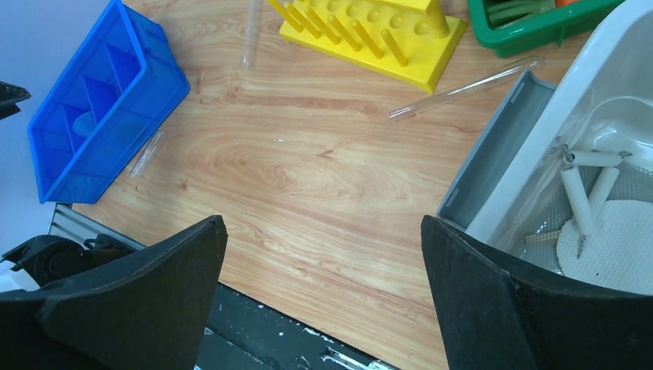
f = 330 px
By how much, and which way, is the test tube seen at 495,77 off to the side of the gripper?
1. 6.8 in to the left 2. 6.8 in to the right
2
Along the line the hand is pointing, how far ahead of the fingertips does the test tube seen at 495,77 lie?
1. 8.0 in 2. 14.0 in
1
